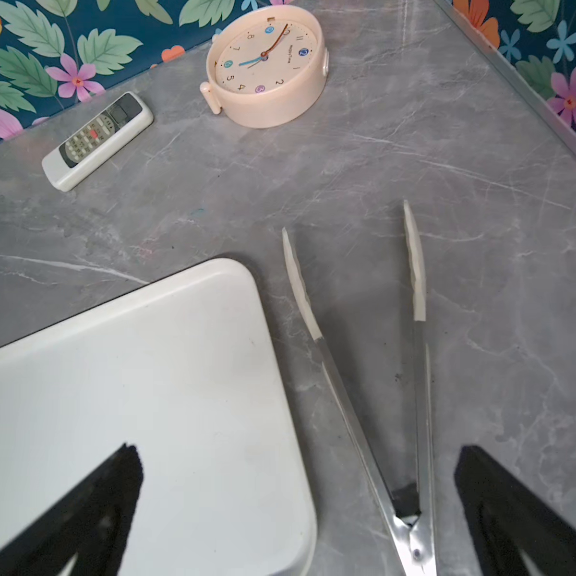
Q: From the camera's point of view, which way should the gripper move to reach the remote, left or right?
A: left
Q: Suppose the robot spins its wrist half a turn around the camera's viewing axis. Would the remote then appear right or left of the clock?
A: right
Q: Say someone nudges the white tray at (155,373) straight toward the middle of the picture. Would it slide left or right?
A: right
